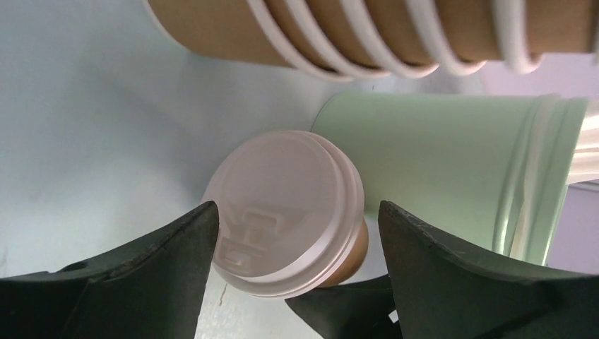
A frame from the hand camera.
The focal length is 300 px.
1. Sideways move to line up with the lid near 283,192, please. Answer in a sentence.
The lateral move that lines the hand up with the lid near 283,192 is 0.7 centimetres to the left.
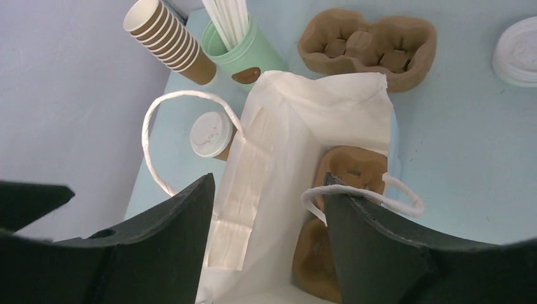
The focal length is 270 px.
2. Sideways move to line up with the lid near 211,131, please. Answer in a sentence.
The lateral move that lines the hand up with the lid near 211,131 is 10.3 centimetres to the left.
